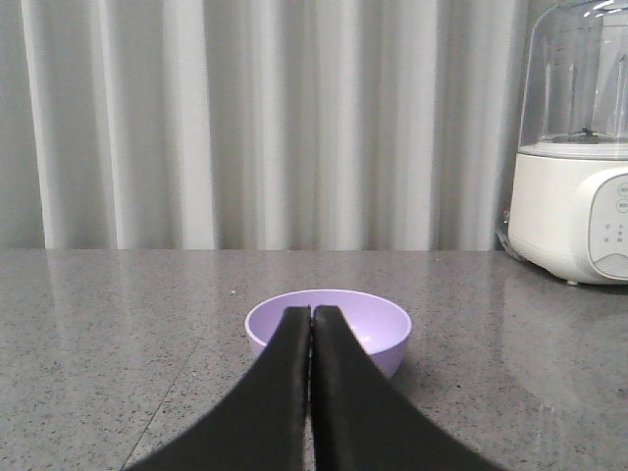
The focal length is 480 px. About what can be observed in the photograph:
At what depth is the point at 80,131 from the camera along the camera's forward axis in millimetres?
832

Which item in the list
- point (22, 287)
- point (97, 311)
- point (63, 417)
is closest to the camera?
point (63, 417)

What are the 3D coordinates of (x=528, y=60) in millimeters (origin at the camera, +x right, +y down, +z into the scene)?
(318, -237, 736)

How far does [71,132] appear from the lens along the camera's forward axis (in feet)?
2.71

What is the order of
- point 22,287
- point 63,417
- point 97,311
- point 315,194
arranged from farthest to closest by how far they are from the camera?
point 315,194 → point 22,287 → point 97,311 → point 63,417

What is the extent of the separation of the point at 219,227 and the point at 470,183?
17.02 inches

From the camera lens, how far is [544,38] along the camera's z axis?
698 mm

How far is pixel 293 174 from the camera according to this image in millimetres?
814

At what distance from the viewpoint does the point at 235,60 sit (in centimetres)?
79.1

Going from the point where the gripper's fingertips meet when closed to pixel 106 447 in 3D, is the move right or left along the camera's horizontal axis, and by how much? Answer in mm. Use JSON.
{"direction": "left", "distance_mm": 141}

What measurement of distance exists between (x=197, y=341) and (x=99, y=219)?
48.4 cm

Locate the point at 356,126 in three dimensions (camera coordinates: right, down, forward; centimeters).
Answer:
(6.7, -14.9, 78.1)

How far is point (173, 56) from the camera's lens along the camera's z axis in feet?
2.61

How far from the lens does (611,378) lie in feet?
1.36

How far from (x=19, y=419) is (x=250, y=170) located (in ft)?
1.74

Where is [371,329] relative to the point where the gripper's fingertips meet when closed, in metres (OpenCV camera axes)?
(0.050, 0.069, 0.316)

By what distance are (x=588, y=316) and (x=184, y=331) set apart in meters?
0.44

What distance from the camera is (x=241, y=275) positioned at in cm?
68.9

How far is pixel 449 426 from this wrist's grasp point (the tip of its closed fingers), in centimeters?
27.7

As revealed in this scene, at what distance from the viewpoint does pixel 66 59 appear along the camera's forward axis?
801 mm

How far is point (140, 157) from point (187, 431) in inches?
32.13

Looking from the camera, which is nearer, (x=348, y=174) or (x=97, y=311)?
(x=97, y=311)

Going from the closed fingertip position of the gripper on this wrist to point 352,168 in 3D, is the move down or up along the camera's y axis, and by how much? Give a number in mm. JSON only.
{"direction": "up", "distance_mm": 113}

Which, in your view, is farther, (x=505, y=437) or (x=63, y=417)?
(x=63, y=417)

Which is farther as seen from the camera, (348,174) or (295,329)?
(348,174)

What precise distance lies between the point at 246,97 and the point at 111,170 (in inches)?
10.39

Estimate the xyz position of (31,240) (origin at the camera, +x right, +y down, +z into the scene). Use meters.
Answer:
(-0.505, 0.039, 0.877)
